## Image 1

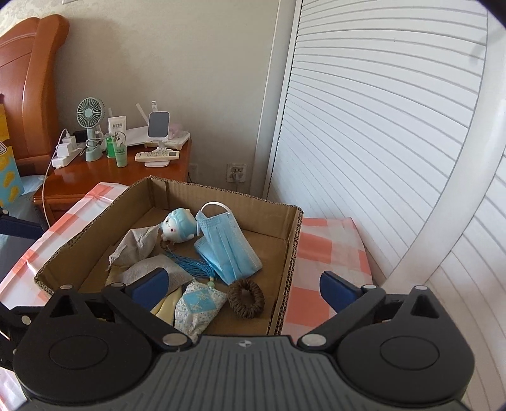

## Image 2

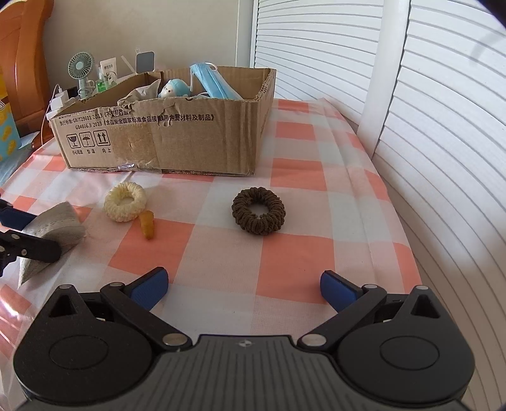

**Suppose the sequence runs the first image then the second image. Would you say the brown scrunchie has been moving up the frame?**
Yes

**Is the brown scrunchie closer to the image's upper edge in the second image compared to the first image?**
Yes

